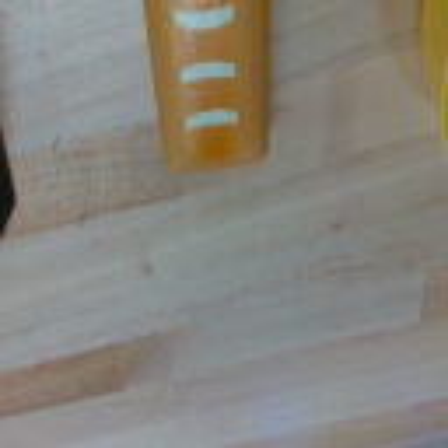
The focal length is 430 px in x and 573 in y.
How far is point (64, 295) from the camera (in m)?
0.26
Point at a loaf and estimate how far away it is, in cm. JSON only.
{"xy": [218, 82], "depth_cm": 17.4}
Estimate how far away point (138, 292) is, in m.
0.26
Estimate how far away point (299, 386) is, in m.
0.32
